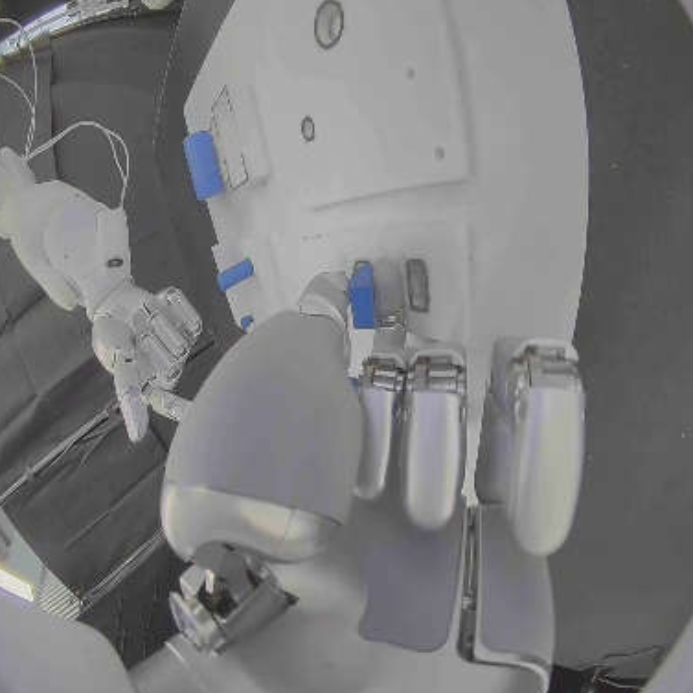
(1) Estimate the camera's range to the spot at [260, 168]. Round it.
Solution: Approximately 16 centimetres
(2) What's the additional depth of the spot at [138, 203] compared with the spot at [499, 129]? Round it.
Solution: Approximately 53 centimetres
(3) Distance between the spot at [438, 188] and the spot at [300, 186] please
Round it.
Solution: Approximately 9 centimetres
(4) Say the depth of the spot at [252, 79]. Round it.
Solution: Approximately 13 centimetres
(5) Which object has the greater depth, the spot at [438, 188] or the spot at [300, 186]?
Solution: The spot at [300, 186]
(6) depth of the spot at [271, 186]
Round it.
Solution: Approximately 17 centimetres
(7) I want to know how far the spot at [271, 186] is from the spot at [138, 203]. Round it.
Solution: Approximately 81 centimetres
